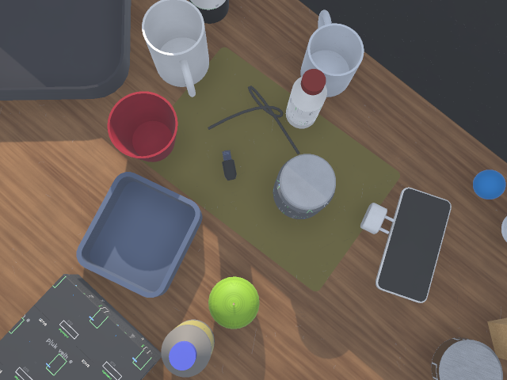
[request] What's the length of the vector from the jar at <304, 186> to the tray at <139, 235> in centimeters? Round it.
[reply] 25
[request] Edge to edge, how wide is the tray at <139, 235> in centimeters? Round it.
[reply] 13
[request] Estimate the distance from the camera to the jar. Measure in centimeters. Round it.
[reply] 62
